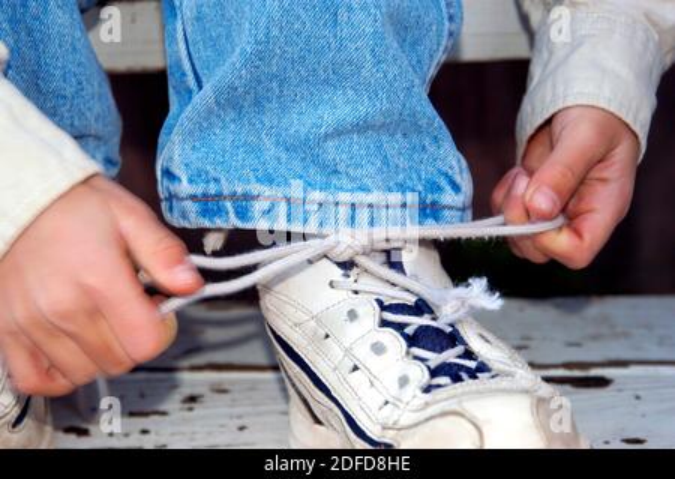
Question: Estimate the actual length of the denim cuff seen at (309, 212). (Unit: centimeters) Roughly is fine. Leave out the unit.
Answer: 16

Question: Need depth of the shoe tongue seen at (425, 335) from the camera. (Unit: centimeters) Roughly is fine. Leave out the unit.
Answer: 88

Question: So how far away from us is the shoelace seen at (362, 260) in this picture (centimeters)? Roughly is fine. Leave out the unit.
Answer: 89

